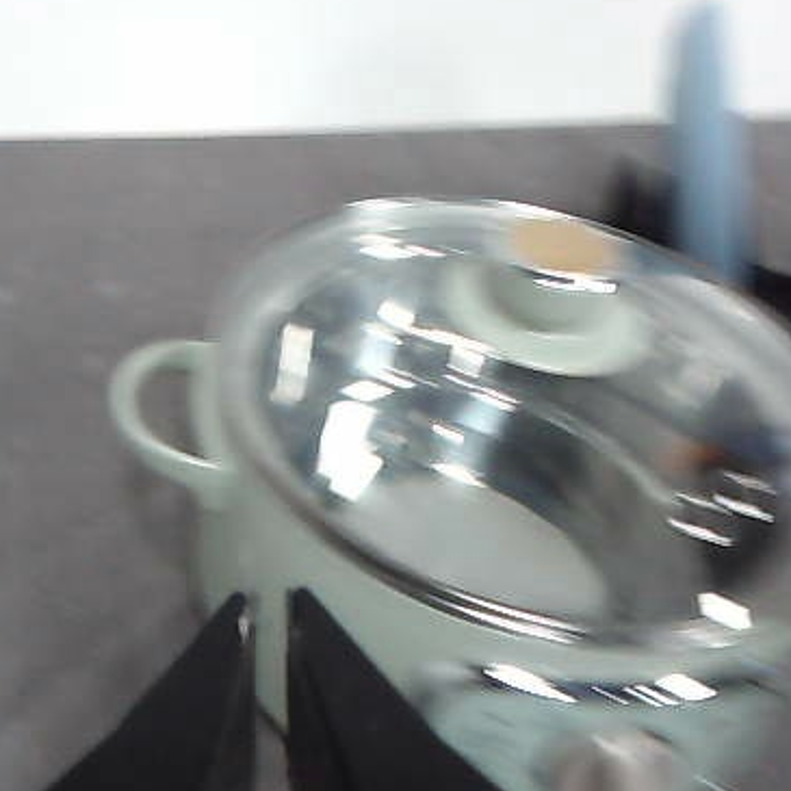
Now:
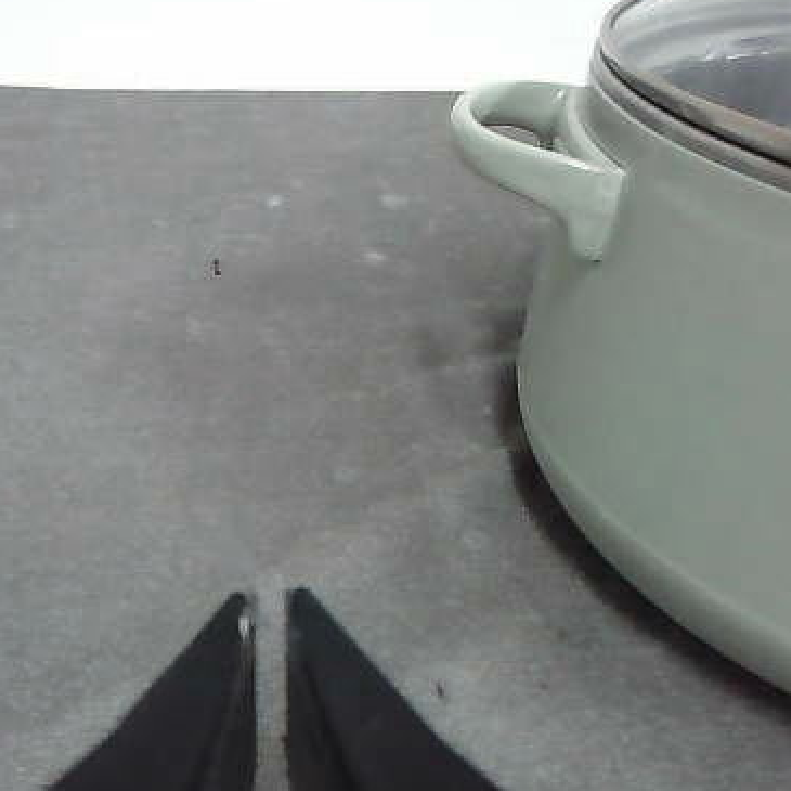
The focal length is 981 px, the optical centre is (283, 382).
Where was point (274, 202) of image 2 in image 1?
[2, 298]
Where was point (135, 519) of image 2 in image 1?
out of view
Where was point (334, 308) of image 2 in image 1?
[60, 430]
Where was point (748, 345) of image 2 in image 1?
hidden
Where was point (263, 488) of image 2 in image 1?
[6, 633]
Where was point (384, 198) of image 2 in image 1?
[103, 288]
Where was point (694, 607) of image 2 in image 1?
hidden
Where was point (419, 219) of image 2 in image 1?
[132, 314]
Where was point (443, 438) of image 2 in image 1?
[145, 565]
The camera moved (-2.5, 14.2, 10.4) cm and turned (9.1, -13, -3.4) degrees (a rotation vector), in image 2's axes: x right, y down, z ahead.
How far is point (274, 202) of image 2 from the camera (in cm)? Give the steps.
In image 1: (2, 298)
Lens distortion: small
Without the rotation = (2, 298) rotated by (-9.1, 13, 3.4) degrees = (233, 446)
Shift in y = 446 − 202 = 244 px
Pixels from centre = 446 − 382 = 64 px
Depth = (focal length × move down − pixels from centre × move ahead) / shift = (981 × 14.2 − 64 × 10.4) / 244 = (13930.2 − 665.6) / 244 = 13264.6 / 244 = 54.4 cm
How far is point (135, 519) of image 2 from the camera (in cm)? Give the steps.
In image 1: out of view, so can't triangulate
Depth by eye ≈ 31.8 cm
